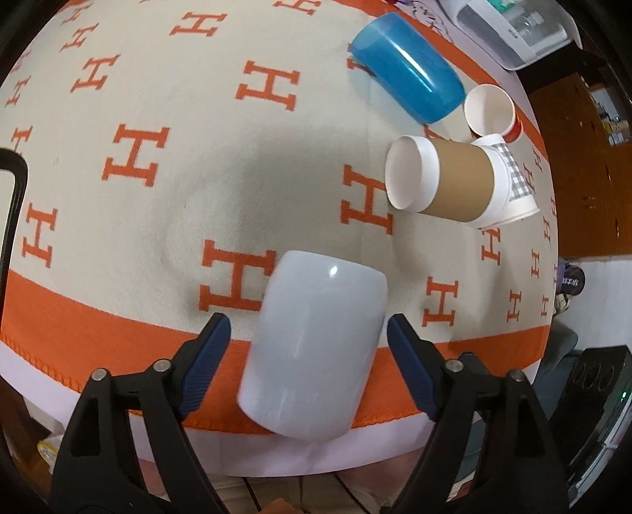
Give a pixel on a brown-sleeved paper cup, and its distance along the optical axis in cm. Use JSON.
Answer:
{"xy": [435, 178], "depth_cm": 13.5}

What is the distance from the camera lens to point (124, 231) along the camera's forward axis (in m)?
0.13

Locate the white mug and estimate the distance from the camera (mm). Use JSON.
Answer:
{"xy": [316, 344], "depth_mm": 103}

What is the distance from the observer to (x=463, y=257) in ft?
0.69

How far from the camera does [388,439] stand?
18.0 cm

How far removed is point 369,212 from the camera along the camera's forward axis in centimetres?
17.9

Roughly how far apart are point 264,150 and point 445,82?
0.571ft

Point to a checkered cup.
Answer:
(514, 186)

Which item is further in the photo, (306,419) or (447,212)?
(447,212)

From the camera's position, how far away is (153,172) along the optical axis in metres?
0.13

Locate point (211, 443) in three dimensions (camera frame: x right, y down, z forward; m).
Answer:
(-0.078, 0.152, 0.134)

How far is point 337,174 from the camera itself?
173mm

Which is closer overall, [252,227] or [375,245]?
[252,227]

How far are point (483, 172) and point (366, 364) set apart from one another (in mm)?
151

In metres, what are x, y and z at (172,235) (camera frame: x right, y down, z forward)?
(-0.088, -0.009, 0.137)

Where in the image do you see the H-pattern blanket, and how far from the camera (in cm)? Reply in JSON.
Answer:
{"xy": [138, 119], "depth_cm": 12.9}

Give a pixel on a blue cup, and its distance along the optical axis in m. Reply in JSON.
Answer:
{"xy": [407, 67], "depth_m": 0.153}

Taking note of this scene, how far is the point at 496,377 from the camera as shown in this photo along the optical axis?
0.06 m

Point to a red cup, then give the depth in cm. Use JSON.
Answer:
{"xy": [492, 113], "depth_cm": 20.2}

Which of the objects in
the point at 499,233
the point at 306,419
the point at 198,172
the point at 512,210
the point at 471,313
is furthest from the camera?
the point at 499,233

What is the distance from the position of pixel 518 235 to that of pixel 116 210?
1.495 feet

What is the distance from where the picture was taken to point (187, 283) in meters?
0.14

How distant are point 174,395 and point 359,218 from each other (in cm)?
15.9
